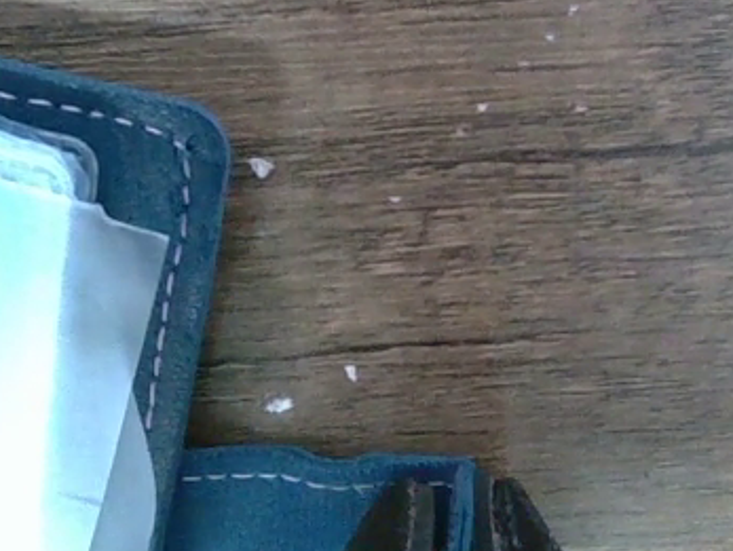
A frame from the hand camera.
What's the camera depth reading for the point at (524, 11)?
A: 13 centimeters B: 5 centimeters C: 3 centimeters D: 8 centimeters
Answer: D
Estimate how far from the lens the point at (370, 421) is.
A: 9 centimeters B: 5 centimeters C: 42 centimeters D: 20 centimeters
Answer: A
How far is the point at (79, 55) away from the point at (524, 11)?
A: 2 centimeters B: 4 centimeters
Answer: B
I need to know: is the point at (155, 239) over 5 centimeters from the camera?
A: No B: Yes
Answer: B
From the camera, how far is the point at (170, 431)?
A: 8 centimeters B: 15 centimeters
Answer: A
Depth reading at the point at (79, 55)?
A: 2 centimeters B: 3 centimeters C: 5 centimeters D: 8 centimeters
Answer: D
